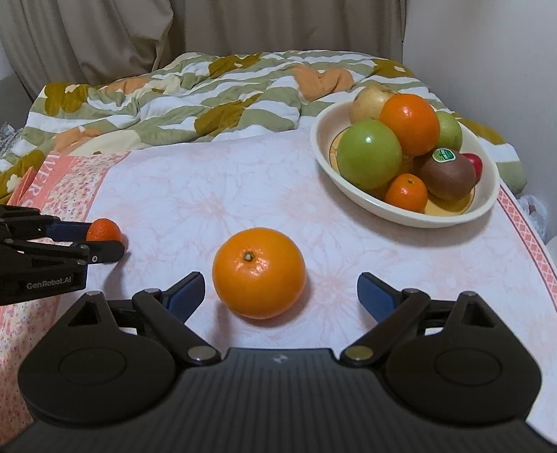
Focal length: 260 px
### what is distance of the surface at x=484, y=323 to the camera
Use a full sentence.
The z-distance from the camera to the surface at x=484, y=323 is 6.5 cm.

### Depth to the surface at x=98, y=78, please. Use a full sentence.
The distance from the camera to the surface at x=98, y=78 is 98.8 cm.

### Is the surface at x=504, y=169 set back farther from the camera than the surface at x=422, y=218? Answer yes or no.
yes

### Camera-to-surface at x=340, y=55 range? Use a full sentence.
The surface at x=340, y=55 sits 99.0 cm from the camera.

### Find the distance between the surface at x=380, y=222 and the camera. Use a full sentence.
The range from the camera to the surface at x=380, y=222 is 21.5 cm.

### How far does the camera sit from the surface at x=308, y=329? Use a full sentence.
The scene depth at the surface at x=308, y=329 is 16.7 cm.

### What distance separates the surface at x=98, y=78 from the surface at x=380, y=222? Use a full sentence.
distance from the surface at x=98, y=78 to the surface at x=380, y=222 is roughly 147.4 cm

